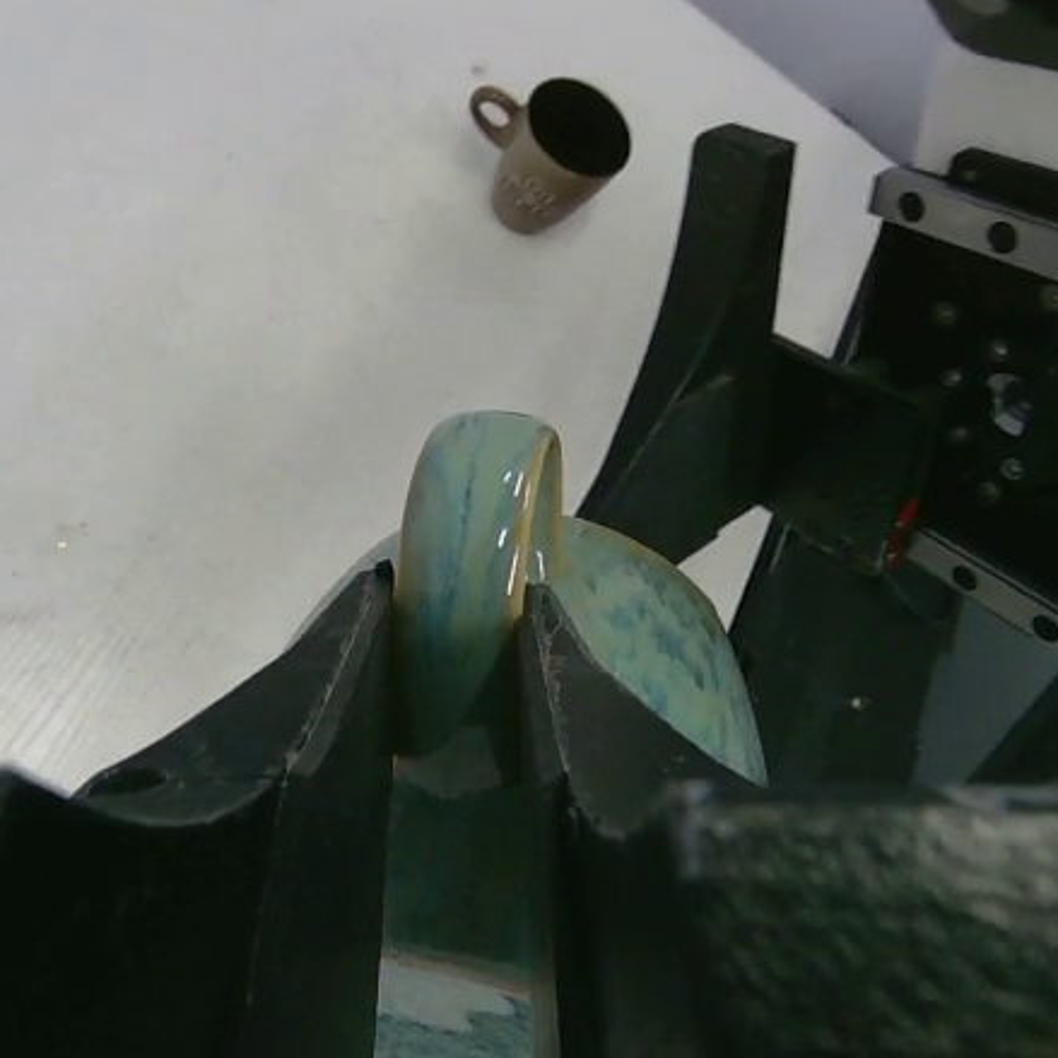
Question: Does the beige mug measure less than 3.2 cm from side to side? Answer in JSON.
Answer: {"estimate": false}

